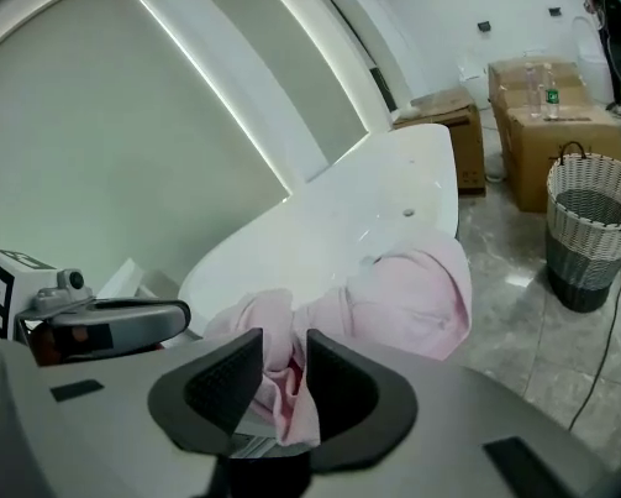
The surface at (400,247) and the surface at (212,92) differ in depth, and the closer of them is the surface at (400,247).
From the lens, the surface at (284,316) is about 185 mm away.
The scene depth at the surface at (300,245) is 832 mm.
From the viewpoint of this photo, the surface at (246,73) is 622 mm away.
In this image, the depth of the surface at (424,195) is roughly 925 mm.
From the lens, the surface at (261,197) is about 953 mm away.
